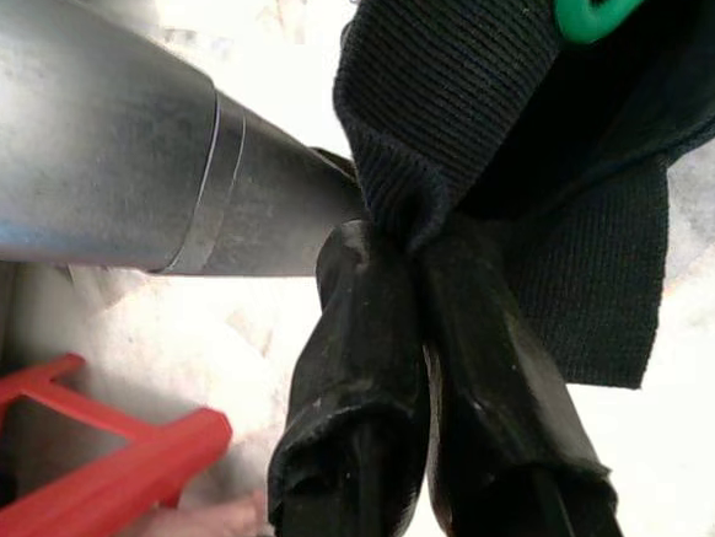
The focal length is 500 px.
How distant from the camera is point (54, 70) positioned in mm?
135

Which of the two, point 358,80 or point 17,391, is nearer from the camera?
point 358,80

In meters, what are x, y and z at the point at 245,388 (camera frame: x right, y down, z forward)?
(-0.183, 0.196, 0.811)

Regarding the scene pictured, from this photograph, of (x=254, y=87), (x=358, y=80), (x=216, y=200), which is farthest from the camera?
(x=254, y=87)

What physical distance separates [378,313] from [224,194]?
0.140 metres

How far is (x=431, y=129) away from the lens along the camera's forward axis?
0.253 ft

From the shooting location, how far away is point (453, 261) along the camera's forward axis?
2.76 inches

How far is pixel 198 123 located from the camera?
0.172 m

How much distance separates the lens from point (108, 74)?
146 mm

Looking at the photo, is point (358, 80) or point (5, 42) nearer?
point (358, 80)

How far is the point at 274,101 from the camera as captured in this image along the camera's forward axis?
2.528 feet

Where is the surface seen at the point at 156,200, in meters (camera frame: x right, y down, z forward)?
(-0.068, -0.023, 0.167)

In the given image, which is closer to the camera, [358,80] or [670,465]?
[358,80]

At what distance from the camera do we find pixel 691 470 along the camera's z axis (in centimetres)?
62.2

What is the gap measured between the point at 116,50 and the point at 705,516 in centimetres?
78.3

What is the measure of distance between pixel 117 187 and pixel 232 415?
72.7 centimetres

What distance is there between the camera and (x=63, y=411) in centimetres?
81.1

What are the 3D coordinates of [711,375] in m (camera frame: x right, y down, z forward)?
(0.442, 0.133, 0.617)

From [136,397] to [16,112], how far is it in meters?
0.831

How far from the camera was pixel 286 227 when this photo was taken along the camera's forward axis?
22.3 centimetres

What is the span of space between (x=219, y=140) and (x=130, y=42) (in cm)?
4.1

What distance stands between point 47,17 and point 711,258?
0.720 m

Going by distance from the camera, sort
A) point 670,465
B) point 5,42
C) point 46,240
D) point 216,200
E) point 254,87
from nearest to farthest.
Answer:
point 5,42 → point 46,240 → point 216,200 → point 670,465 → point 254,87
